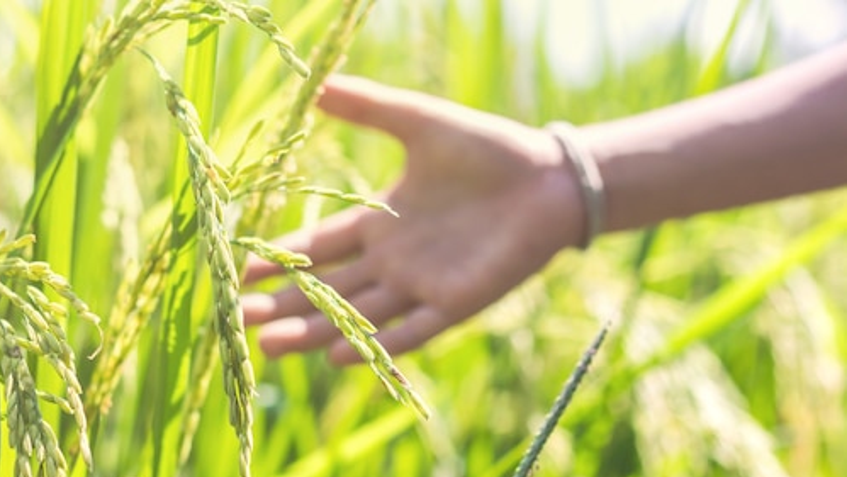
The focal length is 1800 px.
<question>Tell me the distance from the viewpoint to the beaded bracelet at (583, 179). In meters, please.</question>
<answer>around 0.851 meters</answer>
